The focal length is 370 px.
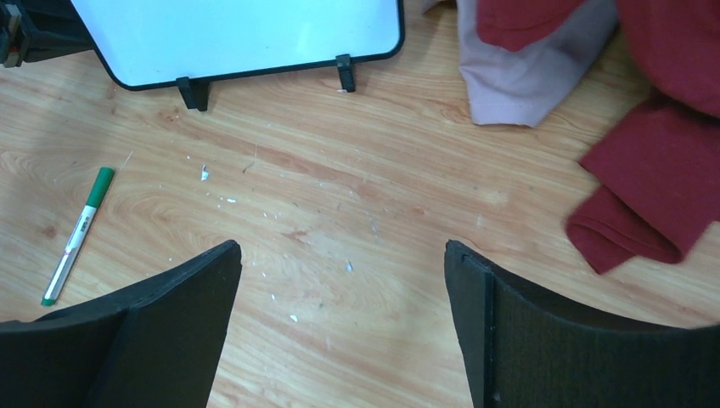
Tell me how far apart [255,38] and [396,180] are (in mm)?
181

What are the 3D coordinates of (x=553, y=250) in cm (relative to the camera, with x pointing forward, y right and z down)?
(29.3, 15.9, 3.9)

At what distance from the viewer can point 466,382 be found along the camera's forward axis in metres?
0.28

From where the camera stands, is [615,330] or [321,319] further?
[321,319]

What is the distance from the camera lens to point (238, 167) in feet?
1.17

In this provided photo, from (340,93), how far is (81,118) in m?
0.30

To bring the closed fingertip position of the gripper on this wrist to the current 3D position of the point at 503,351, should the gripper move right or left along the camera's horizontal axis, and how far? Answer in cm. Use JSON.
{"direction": "right", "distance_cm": 4.3}

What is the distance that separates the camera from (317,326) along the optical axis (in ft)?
1.00

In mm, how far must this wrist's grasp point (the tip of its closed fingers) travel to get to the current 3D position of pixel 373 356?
179

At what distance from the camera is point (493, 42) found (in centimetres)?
23.8

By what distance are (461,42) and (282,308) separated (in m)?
0.28

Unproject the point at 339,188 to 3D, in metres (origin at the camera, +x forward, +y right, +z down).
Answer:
(0.335, -0.016, -0.012)

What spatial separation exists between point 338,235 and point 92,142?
0.29 meters

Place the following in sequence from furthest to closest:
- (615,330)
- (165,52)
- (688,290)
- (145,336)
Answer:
(165,52) > (688,290) > (145,336) > (615,330)

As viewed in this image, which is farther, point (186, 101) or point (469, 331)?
point (186, 101)

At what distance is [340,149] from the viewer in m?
0.34

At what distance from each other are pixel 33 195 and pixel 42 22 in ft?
0.58

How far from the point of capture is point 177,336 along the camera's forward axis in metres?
0.10

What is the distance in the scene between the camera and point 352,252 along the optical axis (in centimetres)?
31.8

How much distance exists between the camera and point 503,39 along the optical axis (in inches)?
8.95

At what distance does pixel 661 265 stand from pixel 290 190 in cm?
30.9

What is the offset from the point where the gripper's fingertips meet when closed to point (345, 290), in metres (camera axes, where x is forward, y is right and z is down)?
(0.161, -0.004, 0.055)

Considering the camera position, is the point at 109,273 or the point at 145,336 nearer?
the point at 145,336

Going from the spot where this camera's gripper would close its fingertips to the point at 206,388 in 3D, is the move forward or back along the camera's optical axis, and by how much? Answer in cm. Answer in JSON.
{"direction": "back", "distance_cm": 3.3}

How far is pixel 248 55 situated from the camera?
34.1 centimetres

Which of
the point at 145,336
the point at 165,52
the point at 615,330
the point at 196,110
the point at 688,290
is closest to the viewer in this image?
the point at 615,330

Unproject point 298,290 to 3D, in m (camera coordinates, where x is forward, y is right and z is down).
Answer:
(0.316, -0.051, 0.076)
